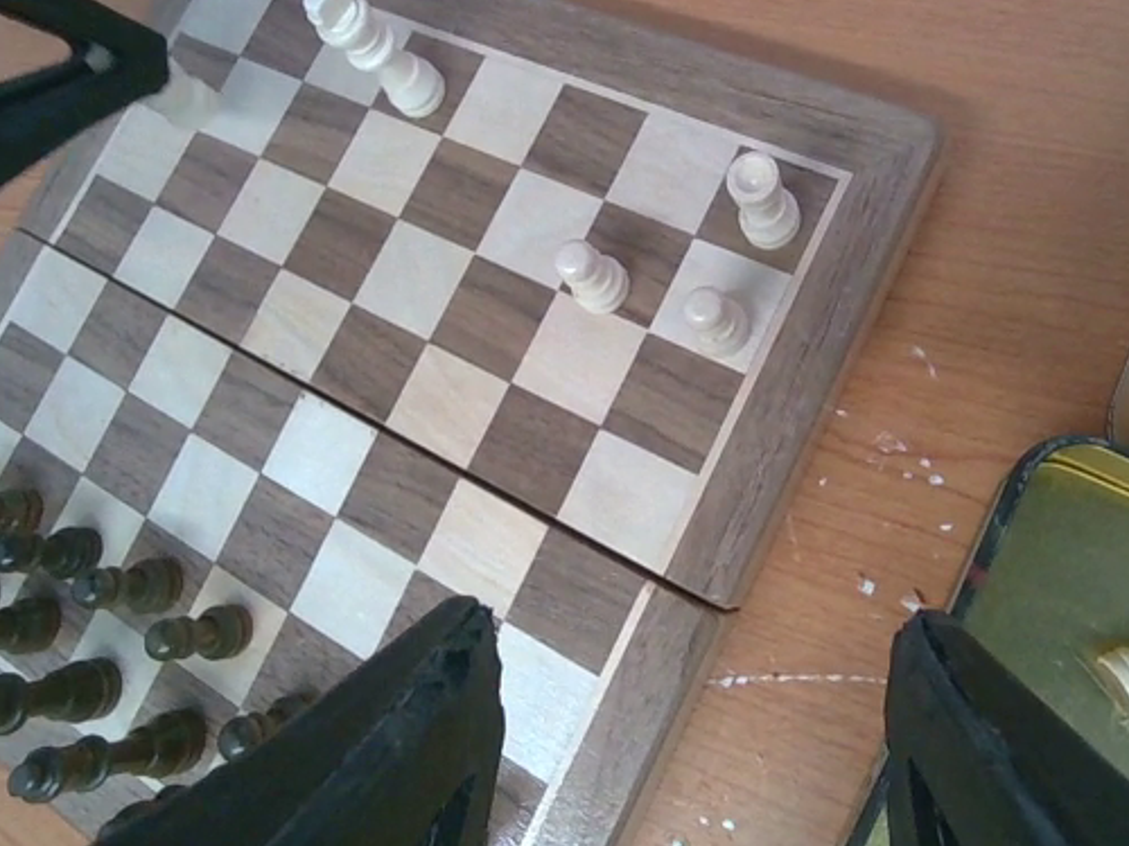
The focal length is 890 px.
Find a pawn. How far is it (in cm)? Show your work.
Location: (222, 628)
Endpoints: (147, 632), (251, 632)
Size in the image = 251 − 147 = 104 px
Real size ≈ 2.8 cm
Depth = focal length × real size ÷ size in the image = 890 × 2.8 ÷ 104 = 24.0 cm
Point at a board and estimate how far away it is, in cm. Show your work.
Location: (362, 244)
Endpoints: (377, 422), (573, 8)
Size in the image = √((573 − 377)² + (422 − 8)²) = 458 px
Real size ≈ 14.1 cm
Depth = focal length × real size ÷ size in the image = 890 × 14.1 ÷ 458 = 27.4 cm
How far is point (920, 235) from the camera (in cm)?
26.0
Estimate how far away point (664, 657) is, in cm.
22.5
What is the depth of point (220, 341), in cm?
28.0
